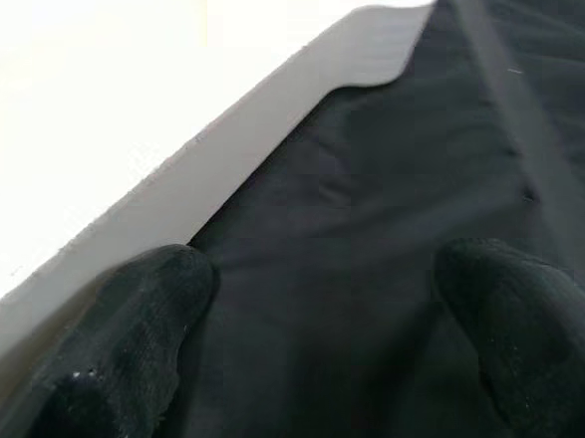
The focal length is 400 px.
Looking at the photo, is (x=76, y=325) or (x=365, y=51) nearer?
(x=76, y=325)

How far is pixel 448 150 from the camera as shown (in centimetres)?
14.8

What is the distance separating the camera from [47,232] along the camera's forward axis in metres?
0.068

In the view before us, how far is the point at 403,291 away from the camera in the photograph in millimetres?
107

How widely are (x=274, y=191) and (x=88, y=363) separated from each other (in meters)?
0.083

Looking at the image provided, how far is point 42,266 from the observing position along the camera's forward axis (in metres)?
0.064

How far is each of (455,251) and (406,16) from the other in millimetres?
90

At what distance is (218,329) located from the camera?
0.319ft

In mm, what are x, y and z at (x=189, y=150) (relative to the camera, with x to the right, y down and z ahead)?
(-21, -14, 80)

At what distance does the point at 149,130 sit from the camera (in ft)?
0.259

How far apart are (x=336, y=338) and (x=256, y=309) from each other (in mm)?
21

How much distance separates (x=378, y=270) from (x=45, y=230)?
0.080m

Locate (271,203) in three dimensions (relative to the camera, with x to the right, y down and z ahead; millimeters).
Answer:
(-7, -5, 126)

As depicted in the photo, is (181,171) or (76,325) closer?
(76,325)

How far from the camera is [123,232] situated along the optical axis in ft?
0.250

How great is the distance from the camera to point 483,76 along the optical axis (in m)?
0.188

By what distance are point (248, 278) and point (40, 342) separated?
0.165ft

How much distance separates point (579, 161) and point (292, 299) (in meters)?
0.120

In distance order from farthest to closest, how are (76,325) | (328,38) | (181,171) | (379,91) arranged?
1. (379,91)
2. (328,38)
3. (181,171)
4. (76,325)

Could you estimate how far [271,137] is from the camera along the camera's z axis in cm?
11.6

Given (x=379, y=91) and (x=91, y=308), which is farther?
(x=379, y=91)

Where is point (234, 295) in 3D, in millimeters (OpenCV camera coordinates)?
(-15, 19, 104)

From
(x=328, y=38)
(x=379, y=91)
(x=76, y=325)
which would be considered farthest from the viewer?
(x=379, y=91)
